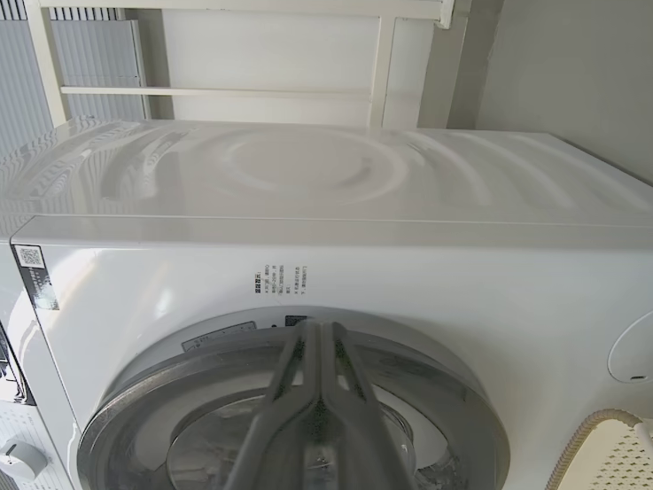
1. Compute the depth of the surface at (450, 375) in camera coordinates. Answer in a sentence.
The estimated depth of the surface at (450, 375) from the camera is 359 millimetres.
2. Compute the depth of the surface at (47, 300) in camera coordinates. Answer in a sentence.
The estimated depth of the surface at (47, 300) from the camera is 359 millimetres.
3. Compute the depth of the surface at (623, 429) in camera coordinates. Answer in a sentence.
The estimated depth of the surface at (623, 429) from the camera is 425 millimetres.
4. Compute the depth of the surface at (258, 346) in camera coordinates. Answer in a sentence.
The estimated depth of the surface at (258, 346) from the camera is 340 millimetres.
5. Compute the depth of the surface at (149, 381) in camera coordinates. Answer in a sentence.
The estimated depth of the surface at (149, 381) from the camera is 343 millimetres.
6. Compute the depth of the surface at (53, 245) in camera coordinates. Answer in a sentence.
The estimated depth of the surface at (53, 245) from the camera is 337 millimetres.
